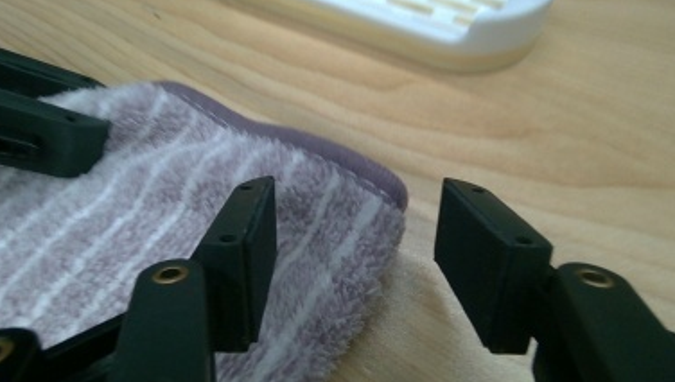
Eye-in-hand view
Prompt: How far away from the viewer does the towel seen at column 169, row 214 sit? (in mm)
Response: 119 mm

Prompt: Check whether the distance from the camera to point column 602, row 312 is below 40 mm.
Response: No

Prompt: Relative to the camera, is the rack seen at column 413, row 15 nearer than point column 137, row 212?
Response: No

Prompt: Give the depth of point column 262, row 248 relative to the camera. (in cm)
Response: 7.9 cm

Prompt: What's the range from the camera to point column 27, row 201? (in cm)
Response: 13.0 cm

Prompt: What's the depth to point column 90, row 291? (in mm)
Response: 103 mm

